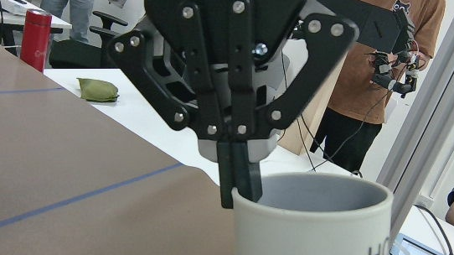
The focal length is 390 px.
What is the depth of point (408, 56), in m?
1.18
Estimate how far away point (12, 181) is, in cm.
58.9
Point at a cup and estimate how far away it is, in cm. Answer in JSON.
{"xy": [312, 246], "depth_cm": 15.4}
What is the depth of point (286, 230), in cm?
15.6
